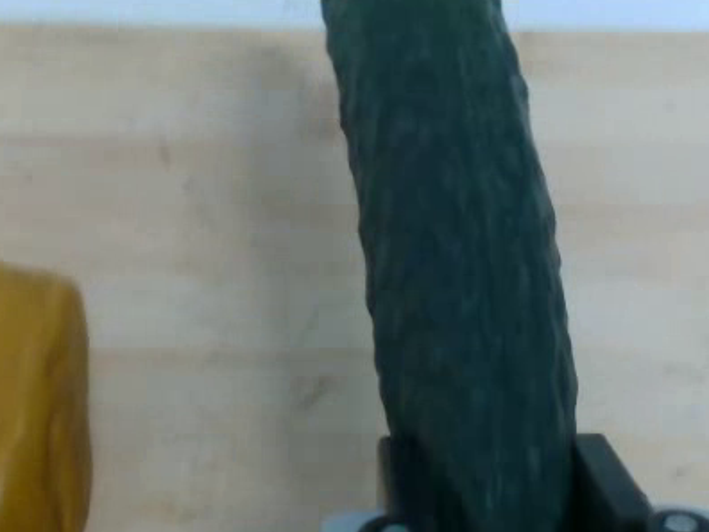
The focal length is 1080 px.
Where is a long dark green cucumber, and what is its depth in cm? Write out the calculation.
Position in the image: (455, 210)
Opposite edges: (372, 315), (561, 286)
Size in pixels = sqrt((561 - 372)**2 + (315 - 286)**2) = 191 px
Real size ~ 3.3 cm
Distance from the camera = focal length * real size / size in pixels = 1080 * 3.3 / 191 = 18.7 cm
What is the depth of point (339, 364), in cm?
30.1
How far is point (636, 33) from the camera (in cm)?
36.4
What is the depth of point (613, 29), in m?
0.365
